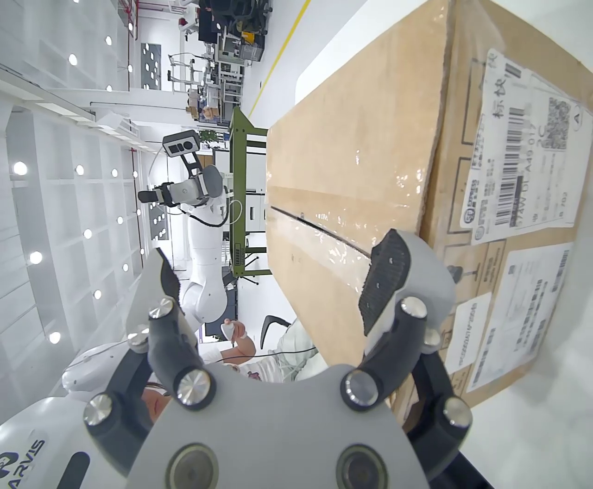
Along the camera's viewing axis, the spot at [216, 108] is 200 in out.
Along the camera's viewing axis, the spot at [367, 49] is 4 in out.
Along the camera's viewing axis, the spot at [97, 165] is 205 in out.
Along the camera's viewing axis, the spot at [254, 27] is 124 in out.
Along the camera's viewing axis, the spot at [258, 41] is 129 in out.
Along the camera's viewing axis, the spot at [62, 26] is 133 in out.
